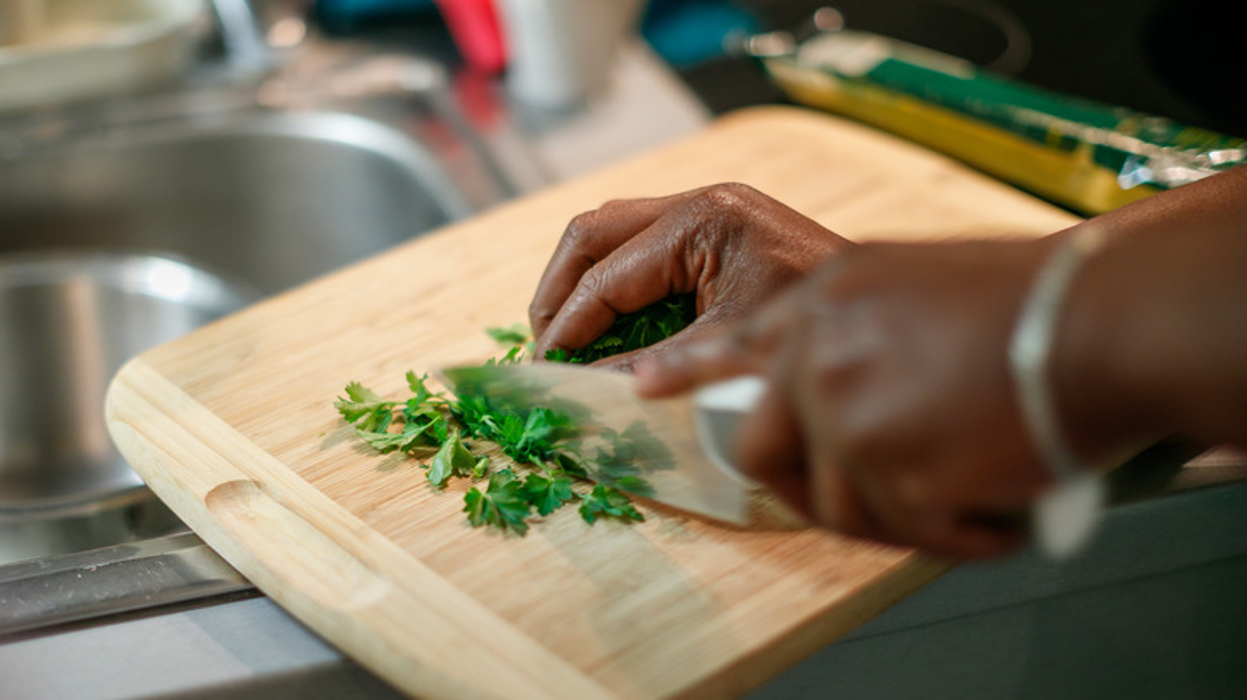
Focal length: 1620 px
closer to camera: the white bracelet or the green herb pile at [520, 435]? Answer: the white bracelet
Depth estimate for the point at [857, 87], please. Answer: 29.1 inches
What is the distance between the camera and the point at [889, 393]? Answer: 15.1 inches
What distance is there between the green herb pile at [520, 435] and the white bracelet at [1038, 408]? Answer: 7.7 inches
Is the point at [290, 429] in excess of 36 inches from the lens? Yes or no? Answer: no
